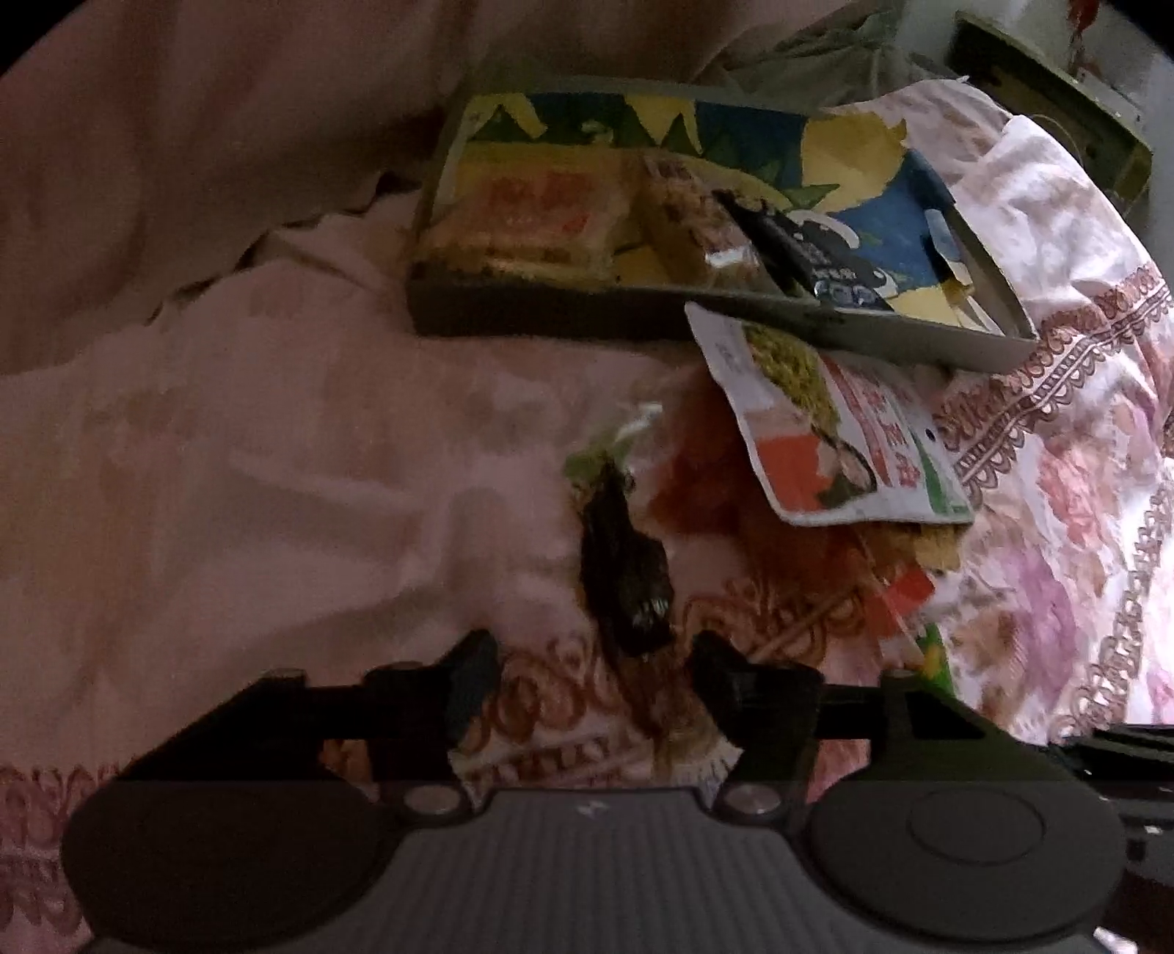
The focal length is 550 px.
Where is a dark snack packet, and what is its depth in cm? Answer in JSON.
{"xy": [624, 572], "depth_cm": 15.9}
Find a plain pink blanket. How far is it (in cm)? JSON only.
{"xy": [220, 183], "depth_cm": 23.2}
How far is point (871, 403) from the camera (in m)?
0.213
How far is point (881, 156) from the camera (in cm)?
32.9
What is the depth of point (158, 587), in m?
0.128
